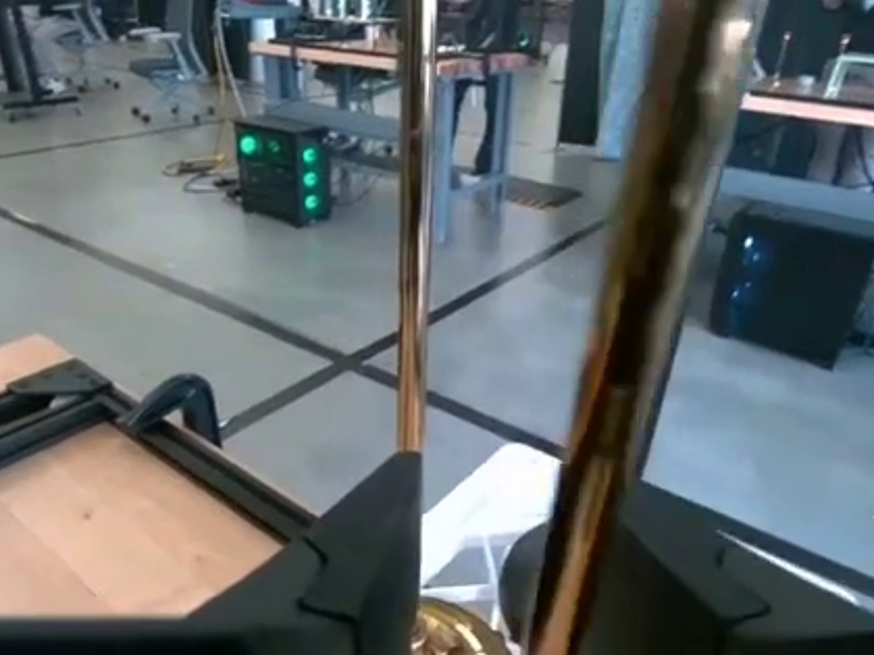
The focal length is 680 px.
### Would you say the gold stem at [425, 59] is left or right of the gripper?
left

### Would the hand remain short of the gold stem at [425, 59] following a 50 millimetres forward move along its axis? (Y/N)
N

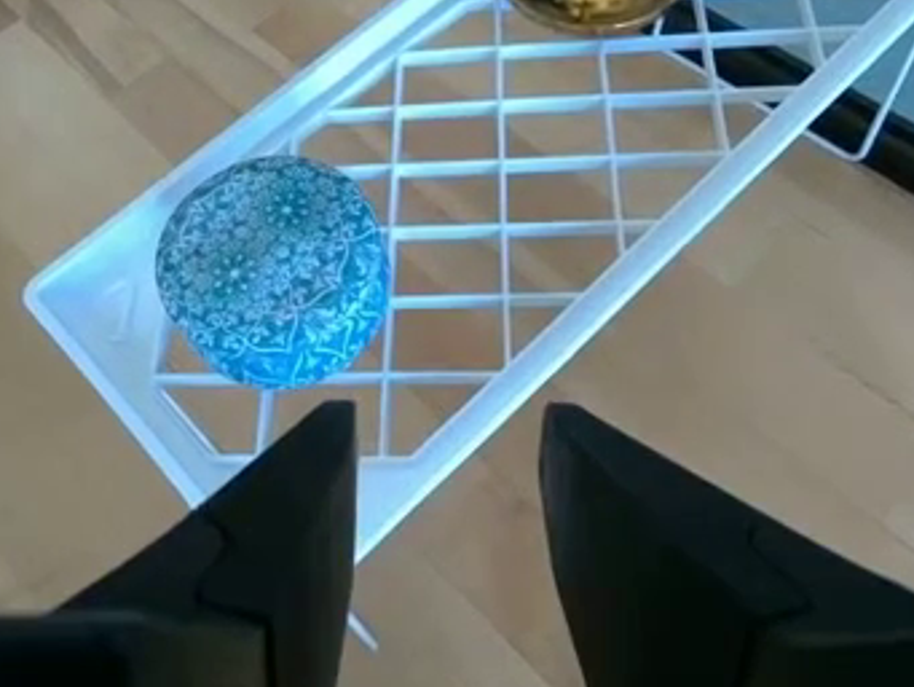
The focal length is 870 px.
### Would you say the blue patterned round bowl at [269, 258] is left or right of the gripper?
left

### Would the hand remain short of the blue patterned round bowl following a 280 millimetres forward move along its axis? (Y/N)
N

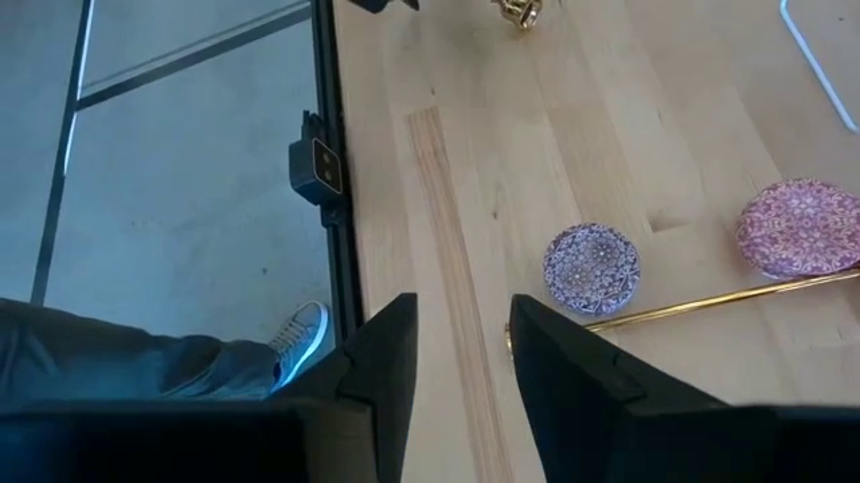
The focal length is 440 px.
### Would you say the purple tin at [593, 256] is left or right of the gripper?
right

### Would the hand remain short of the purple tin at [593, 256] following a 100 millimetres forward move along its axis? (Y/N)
Y

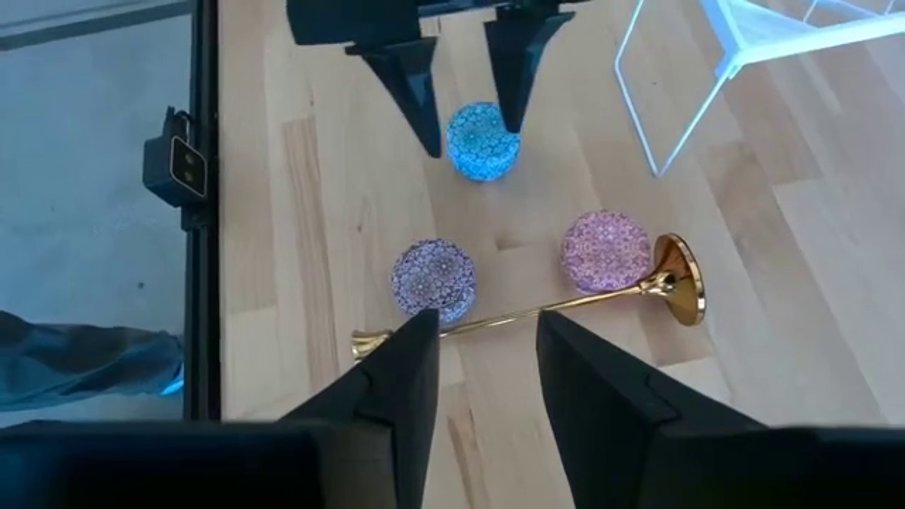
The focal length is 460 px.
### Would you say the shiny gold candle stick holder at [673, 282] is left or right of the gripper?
right

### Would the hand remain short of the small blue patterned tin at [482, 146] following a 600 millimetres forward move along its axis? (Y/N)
N

